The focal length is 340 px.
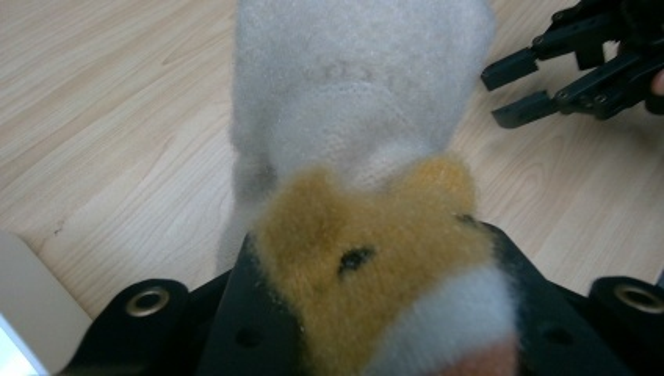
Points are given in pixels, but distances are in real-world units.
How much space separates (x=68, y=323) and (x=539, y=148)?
0.373 metres

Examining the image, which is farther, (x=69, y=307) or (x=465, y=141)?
(x=465, y=141)

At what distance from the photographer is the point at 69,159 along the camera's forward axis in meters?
0.262

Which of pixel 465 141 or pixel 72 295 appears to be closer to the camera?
pixel 72 295

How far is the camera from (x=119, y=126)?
27.5cm

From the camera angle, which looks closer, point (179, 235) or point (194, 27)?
point (179, 235)

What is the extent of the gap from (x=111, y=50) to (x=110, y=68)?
0.062 feet

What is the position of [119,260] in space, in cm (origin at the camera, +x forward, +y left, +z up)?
(24.0, 15.1, -5.1)

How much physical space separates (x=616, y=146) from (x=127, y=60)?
1.450 ft

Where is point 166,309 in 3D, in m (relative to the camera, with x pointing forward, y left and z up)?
(0.065, 0.032, -0.023)

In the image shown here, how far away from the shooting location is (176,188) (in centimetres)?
26.1

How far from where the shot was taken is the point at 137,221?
0.820 feet

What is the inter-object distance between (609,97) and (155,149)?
32.5 cm

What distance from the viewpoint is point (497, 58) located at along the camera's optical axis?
0.329 m

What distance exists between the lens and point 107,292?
232 mm

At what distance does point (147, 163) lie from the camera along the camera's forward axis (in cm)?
26.6

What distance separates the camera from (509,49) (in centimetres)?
33.5

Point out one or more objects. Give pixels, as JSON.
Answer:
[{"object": "plush toy", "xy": [360, 118]}]
